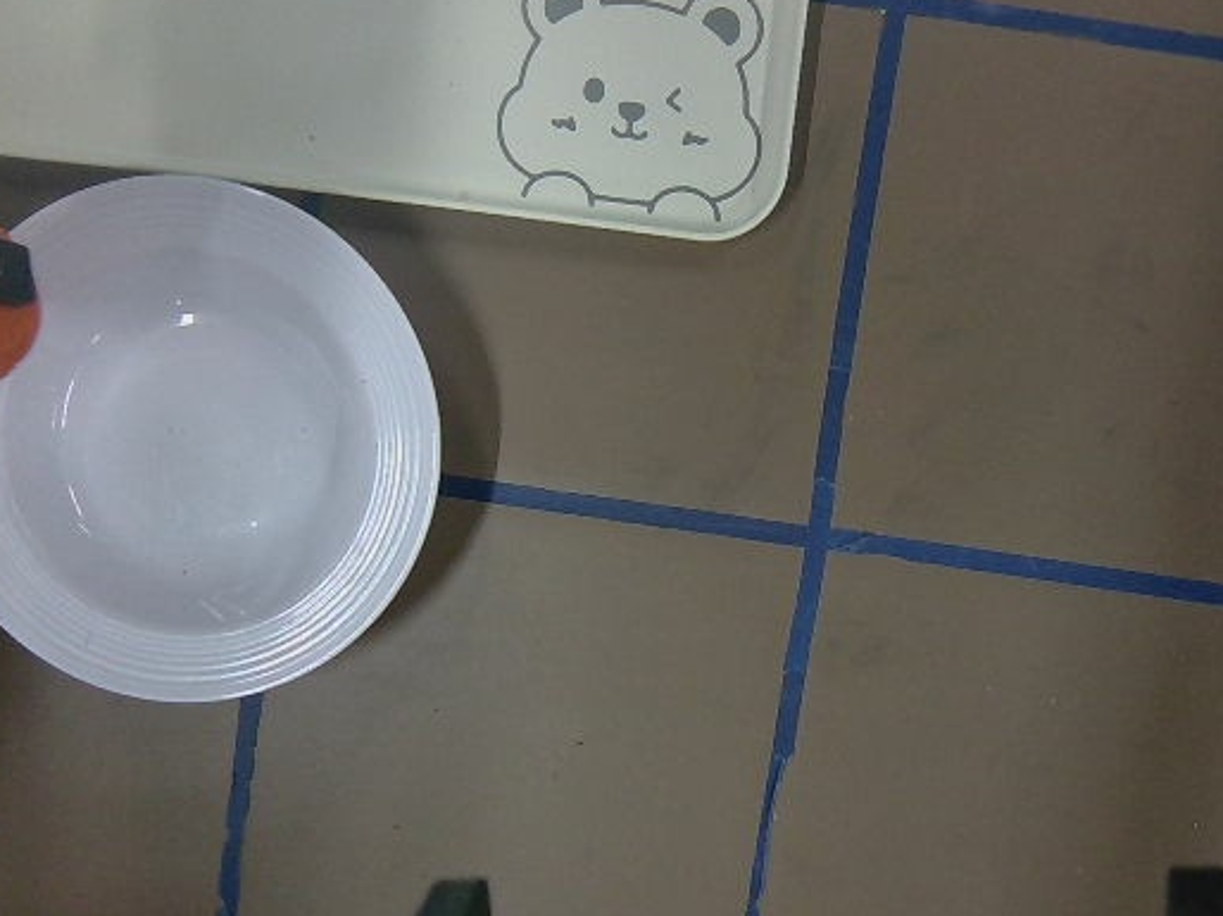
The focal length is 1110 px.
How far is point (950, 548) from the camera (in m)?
0.503
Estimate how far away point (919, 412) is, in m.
0.498
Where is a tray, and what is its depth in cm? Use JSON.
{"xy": [600, 77], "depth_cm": 48.3}
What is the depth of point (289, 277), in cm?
46.7
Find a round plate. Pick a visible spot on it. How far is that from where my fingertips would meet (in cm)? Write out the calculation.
Where the fingertips would meet: at (821, 898), depth: about 16.0 cm
Round plate: at (208, 446), depth: about 49.5 cm
Ahead = object depth - fingertip depth = 49.5 - 16.0 = 33.5 cm
Right of the fingertips: about -25.0 cm
Down from the fingertips: about -8.2 cm
Total distance = sqrt(ahead^2 + right^2 + down^2) = sqrt(33.5^2 + (-25.0)^2 + (-8.2)^2) = 42.6 cm
